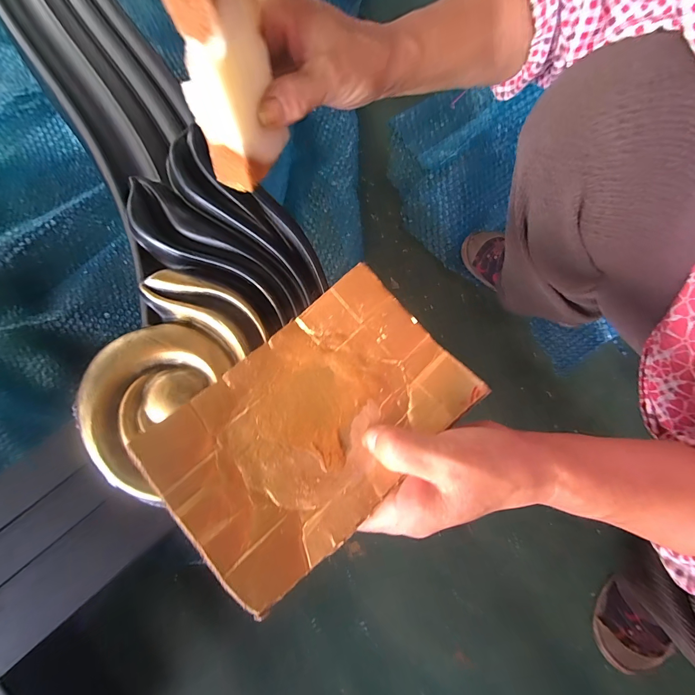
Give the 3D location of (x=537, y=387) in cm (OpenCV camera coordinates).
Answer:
(30.0, 6.4, 53.8)

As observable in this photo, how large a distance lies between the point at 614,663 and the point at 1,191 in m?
1.186

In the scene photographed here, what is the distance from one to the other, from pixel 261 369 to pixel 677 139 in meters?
0.279

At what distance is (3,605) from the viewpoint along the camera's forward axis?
0.207 meters

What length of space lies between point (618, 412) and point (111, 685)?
0.758 m

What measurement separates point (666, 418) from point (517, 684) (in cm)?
43.7

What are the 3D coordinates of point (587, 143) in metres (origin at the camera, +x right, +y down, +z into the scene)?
(0.151, -0.129, 0.215)

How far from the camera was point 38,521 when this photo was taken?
220 millimetres

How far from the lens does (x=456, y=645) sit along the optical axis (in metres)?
0.470

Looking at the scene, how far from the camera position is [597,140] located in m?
0.210

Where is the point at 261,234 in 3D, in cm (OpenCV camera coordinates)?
(-7.3, -9.5, 28.7)

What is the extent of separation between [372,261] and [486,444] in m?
0.463

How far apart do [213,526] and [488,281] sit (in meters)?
0.524

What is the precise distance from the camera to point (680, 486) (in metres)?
0.202

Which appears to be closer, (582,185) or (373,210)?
(582,185)

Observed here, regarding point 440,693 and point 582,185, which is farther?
point 440,693

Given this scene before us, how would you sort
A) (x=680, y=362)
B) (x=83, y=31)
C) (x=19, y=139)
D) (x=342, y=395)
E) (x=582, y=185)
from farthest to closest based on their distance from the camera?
(x=19, y=139) > (x=83, y=31) > (x=680, y=362) > (x=582, y=185) > (x=342, y=395)

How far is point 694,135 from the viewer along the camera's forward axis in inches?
7.81

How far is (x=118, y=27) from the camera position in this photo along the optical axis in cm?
33.0

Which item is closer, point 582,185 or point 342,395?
point 342,395

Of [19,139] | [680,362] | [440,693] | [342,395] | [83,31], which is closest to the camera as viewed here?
[342,395]

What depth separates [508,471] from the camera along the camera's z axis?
0.569 feet

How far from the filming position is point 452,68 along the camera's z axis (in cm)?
25.4
